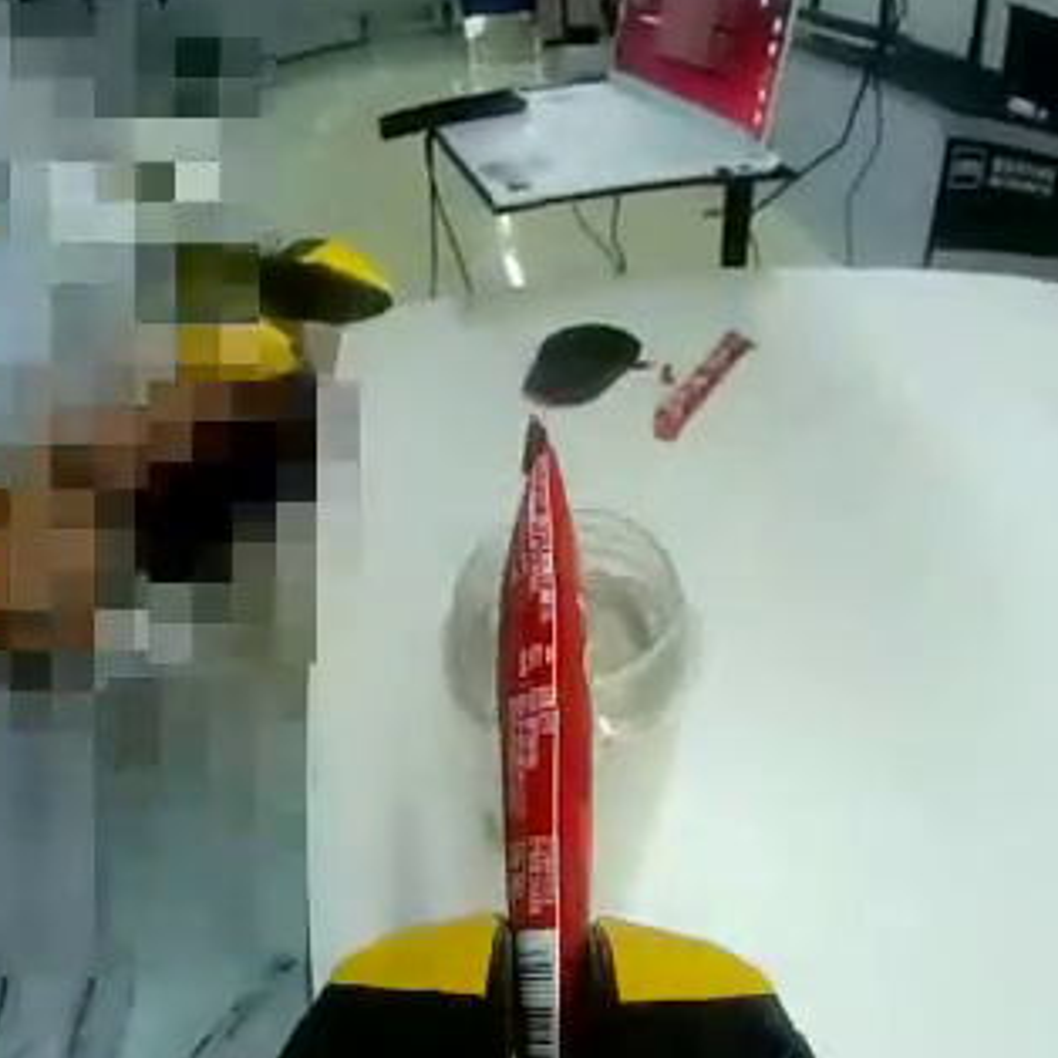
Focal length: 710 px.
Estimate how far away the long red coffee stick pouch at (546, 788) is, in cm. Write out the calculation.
Real span ≈ 1.5 cm
Opposite edges: (503, 788), (591, 788)
Span in pixels = 591 − 503 = 88 px
Depth = focal length × real span ÷ span in pixels = 710 × 1.5 ÷ 88 = 12.1 cm
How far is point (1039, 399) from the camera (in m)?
0.514
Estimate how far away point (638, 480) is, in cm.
45.8
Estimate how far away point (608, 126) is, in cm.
59.7
